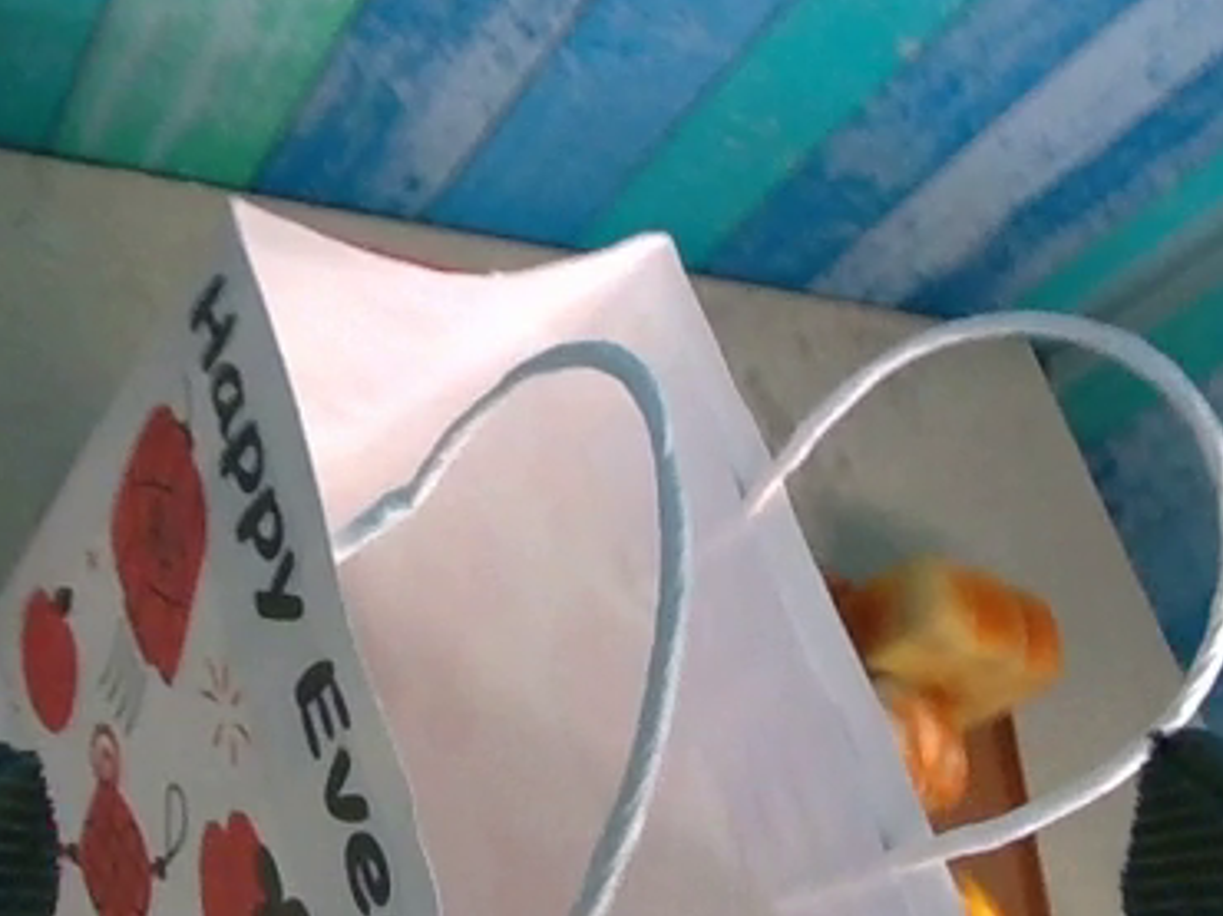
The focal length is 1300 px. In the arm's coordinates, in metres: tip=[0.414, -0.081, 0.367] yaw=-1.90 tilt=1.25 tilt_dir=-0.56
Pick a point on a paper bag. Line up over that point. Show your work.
Paper bag: at (808, 719)
Where the gripper would land: below the image
Gap right in the image ≈ 0.121 m
Gap up in the image ≈ 0.075 m
Image right, in the arm's axes = (cos(yaw), sin(yaw)) = (cos(-1.90), sin(-1.90)) = (-0.323, -0.946)
Image up, in the arm's axes = (-sin(yaw), cos(yaw)) = (0.946, -0.323)
Move = gap right · image right + gap up · image up = 0.121 · (-0.323, -0.946) + 0.075 · (0.946, -0.323) = (0.032, -0.139) m
New position = tip + move = (0.414, -0.081) + (0.032, -0.139) = (0.446, -0.220) m
Distance to move = √(0.032² + (-0.139)²) = 0.143 m
Lined up before moving (within 0.02 m)? 0.143 ≥ 0.02, so no
